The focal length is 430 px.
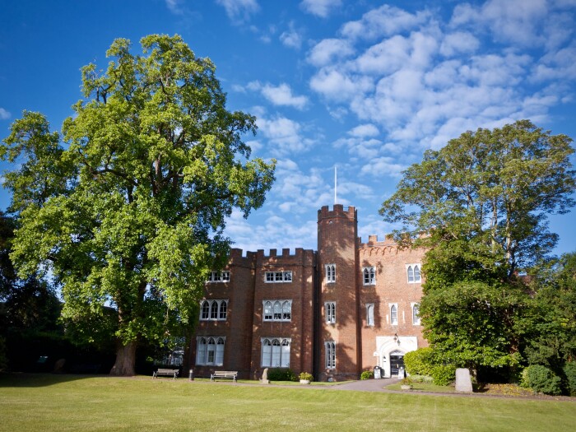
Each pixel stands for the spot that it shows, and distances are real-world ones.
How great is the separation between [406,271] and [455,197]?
28.7ft

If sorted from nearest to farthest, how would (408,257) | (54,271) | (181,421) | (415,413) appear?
(181,421) → (415,413) → (54,271) → (408,257)

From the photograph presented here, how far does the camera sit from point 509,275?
81.3 feet

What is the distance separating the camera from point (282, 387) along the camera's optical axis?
21484 millimetres

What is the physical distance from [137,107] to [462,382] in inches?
883

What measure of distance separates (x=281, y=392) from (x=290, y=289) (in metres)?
14.1

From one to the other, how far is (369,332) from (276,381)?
855 centimetres

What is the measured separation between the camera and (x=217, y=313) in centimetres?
3375

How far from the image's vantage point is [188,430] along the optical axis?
963 cm

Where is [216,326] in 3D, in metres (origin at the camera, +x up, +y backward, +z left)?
(-8.48, -33.38, 5.48)

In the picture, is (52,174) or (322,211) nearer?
(52,174)

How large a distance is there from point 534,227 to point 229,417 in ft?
68.9

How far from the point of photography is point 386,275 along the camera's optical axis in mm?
33188

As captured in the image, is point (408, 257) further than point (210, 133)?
Yes

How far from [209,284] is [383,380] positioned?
1493 centimetres

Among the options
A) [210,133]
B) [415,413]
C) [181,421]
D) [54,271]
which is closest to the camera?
[181,421]

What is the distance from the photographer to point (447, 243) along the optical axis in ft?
82.0

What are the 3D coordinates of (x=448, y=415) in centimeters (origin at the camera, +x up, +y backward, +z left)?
(-664, -1446, -536)

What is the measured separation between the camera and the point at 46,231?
2133 cm

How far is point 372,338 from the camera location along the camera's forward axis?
32.4 metres

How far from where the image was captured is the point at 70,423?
9.95 meters

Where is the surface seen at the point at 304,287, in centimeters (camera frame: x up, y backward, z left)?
(-556, -3369, -125)

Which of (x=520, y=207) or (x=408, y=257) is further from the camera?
(x=408, y=257)
